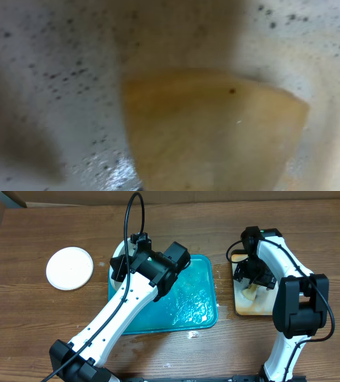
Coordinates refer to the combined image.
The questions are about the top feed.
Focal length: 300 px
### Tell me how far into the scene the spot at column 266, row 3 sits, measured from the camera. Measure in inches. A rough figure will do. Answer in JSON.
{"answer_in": 4}

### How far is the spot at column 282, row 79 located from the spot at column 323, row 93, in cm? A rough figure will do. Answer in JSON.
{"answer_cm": 2}

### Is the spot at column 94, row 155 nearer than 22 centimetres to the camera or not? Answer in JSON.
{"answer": true}

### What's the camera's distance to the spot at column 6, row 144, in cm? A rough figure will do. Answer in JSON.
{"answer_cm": 10}

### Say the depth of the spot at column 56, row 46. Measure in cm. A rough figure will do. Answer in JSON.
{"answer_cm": 9}

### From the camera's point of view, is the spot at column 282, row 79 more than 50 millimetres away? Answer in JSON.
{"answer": true}

